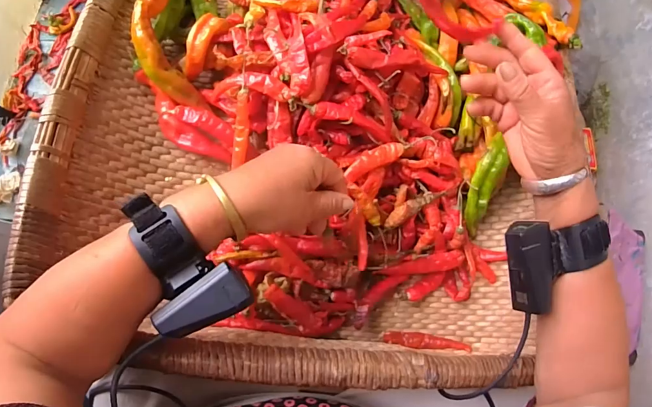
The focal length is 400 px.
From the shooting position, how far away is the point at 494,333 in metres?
0.40

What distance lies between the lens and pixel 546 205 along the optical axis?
27.6cm

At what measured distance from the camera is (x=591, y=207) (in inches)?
10.01

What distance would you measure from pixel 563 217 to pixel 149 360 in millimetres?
335

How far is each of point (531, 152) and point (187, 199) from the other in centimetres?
24.5

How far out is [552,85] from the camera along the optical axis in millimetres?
253

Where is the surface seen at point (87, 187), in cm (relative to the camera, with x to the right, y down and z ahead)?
(-23.2, -1.2, 34.0)

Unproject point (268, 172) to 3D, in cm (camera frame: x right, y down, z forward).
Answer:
(-3.9, -2.1, 27.0)

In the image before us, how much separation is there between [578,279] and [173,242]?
293mm

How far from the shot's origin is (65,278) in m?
0.21

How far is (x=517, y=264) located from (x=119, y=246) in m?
0.28

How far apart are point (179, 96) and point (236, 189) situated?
19.1 centimetres

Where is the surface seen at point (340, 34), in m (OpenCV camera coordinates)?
(0.017, -0.165, 0.363)

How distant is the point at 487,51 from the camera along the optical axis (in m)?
0.28

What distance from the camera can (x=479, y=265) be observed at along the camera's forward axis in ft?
1.39

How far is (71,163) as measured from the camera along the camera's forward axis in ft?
1.05

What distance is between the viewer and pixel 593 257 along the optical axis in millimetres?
253
